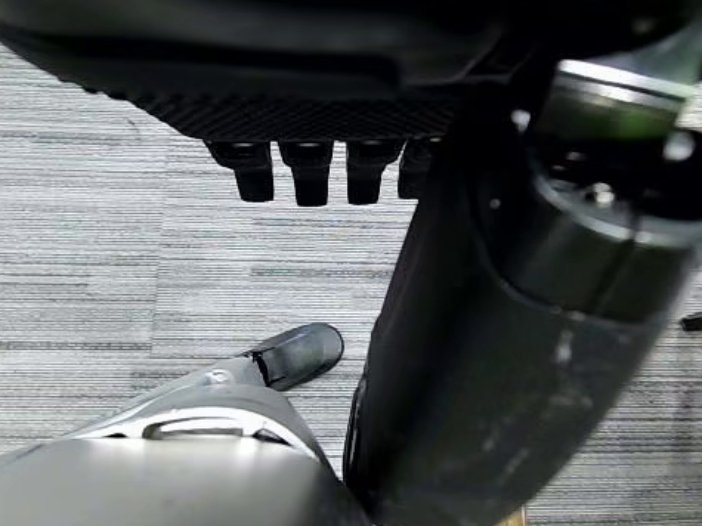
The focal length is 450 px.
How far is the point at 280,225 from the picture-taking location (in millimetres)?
607

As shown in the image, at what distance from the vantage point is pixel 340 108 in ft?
0.243

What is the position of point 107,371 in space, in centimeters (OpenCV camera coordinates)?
(-30.7, 13.6, 55.5)

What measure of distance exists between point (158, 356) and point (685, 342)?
710 millimetres

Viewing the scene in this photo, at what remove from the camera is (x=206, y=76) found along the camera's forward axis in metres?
0.059

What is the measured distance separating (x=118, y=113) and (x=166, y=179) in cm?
12.2

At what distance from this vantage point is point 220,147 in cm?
11.1

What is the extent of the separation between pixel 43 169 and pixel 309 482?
66.9 centimetres

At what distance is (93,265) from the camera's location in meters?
0.578

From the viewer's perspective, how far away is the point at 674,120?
0.166 feet

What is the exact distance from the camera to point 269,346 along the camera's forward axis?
0.540 meters

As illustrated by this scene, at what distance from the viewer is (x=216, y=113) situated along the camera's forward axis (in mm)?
75

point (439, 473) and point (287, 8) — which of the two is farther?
point (439, 473)

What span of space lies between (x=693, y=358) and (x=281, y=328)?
0.565 m

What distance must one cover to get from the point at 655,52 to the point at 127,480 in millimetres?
112

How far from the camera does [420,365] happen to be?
2.57 inches

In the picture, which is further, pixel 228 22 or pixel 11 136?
pixel 11 136

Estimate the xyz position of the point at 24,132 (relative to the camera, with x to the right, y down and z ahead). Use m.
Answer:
(-0.454, -0.182, 0.602)

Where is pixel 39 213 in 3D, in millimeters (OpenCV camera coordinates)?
(-418, -67, 584)

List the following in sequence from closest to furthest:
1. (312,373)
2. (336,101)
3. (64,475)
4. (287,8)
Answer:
(287,8), (336,101), (64,475), (312,373)

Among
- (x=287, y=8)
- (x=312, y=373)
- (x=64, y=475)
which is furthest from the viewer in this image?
(x=312, y=373)
